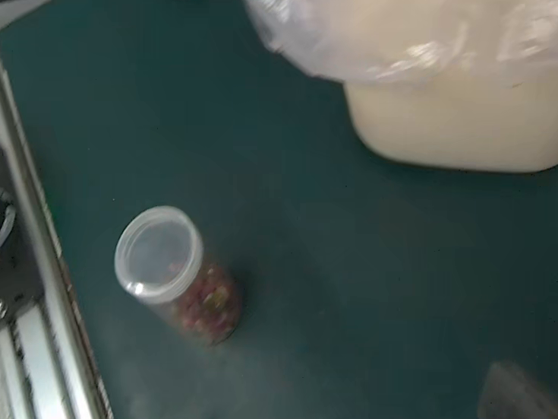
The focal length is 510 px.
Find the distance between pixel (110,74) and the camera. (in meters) 0.573 m
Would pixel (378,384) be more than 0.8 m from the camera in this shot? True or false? False
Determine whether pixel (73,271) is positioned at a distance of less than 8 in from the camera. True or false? False
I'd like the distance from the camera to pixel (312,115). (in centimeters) 50.2 cm
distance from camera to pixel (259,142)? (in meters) 0.499 m
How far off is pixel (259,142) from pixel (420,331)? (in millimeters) 207 mm
